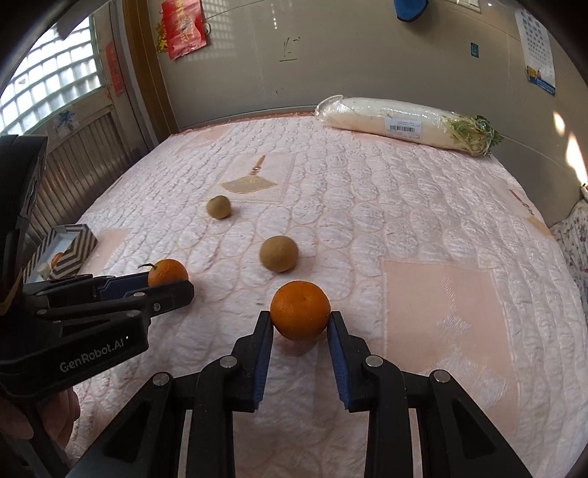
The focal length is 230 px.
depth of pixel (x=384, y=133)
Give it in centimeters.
31.2 cm
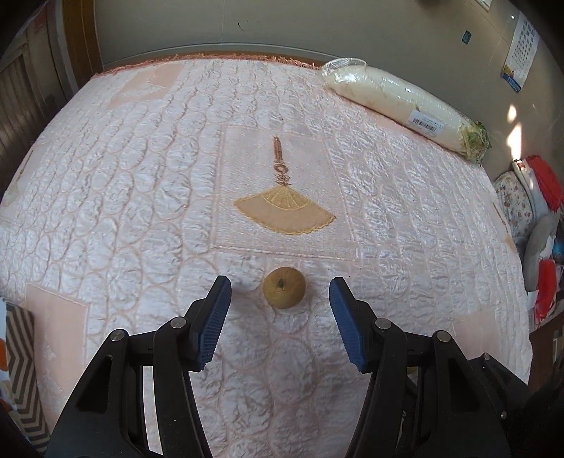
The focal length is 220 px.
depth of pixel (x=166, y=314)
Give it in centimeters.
11.4 cm
